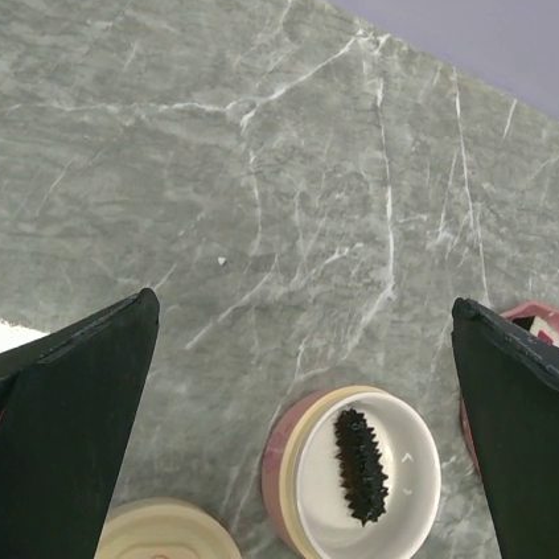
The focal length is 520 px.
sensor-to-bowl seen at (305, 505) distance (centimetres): 33.7
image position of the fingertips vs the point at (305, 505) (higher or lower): higher
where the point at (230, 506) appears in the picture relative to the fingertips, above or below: below
